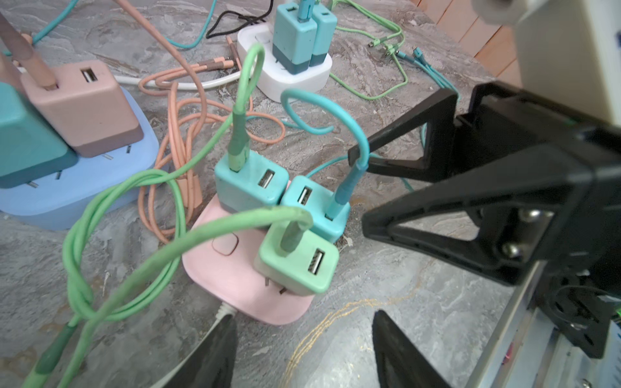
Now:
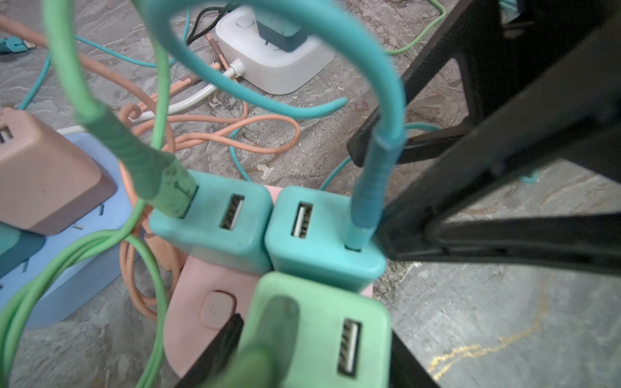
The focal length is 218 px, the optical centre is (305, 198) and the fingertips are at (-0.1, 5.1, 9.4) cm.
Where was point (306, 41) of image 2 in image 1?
[306, 70]
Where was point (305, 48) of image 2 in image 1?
[304, 75]
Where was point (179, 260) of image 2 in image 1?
[203, 201]
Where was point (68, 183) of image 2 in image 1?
[117, 122]
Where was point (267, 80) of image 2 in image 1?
[271, 89]
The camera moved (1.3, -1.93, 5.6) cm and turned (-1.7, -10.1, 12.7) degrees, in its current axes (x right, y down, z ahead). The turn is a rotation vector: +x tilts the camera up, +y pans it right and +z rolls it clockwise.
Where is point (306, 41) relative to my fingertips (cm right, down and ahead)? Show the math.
Match in image 1: (306, 70)
Lens distortion: small
Without the rotation = (306, 70) rotated by (1.7, 10.1, -12.7) degrees = (315, 59)
Parallax in y = 59 - 41 = 18 px
Pixels from centre = 59 - 198 = -139 px
Depth = (focal length * move down - pixels from centre * move ahead) / parallax = (218 * (-1.93) - (-139) * 5.6) / 18 = (-420.74 - (-778.4)) / 18 = 357.66 / 18 = 19.9 cm
Right of the camera: about 0.1 cm
Down from the camera: about -13.5 cm
Offset = (right, down, depth) - fingertips = (0.1, -13.5, 19.9) - (-0.1, 5.1, 9.4) = (0.2, -18.6, 10.5) cm
Is that point where the fingertips would close? no
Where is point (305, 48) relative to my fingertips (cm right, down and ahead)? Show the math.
Match in image 1: (304, 75)
Lens distortion: small
Without the rotation = (304, 75) rotated by (1.7, 10.1, -12.7) degrees = (314, 65)
Parallax in y = 65 - 48 = 17 px
Pixels from centre = 65 - 198 = -133 px
Depth = (focal length * move down - pixels from centre * move ahead) / parallax = (218 * (-1.93) - (-133) * 5.6) / 17 = (-420.74 - (-744.8)) / 17 = 324.06 / 17 = 19.1 cm
Right of the camera: about 0.0 cm
Down from the camera: about -12.3 cm
Offset = (right, down, depth) - fingertips = (0.0, -12.3, 19.1) - (-0.1, 5.1, 9.4) = (0.1, -17.4, 9.7) cm
Is that point where the fingertips would close? no
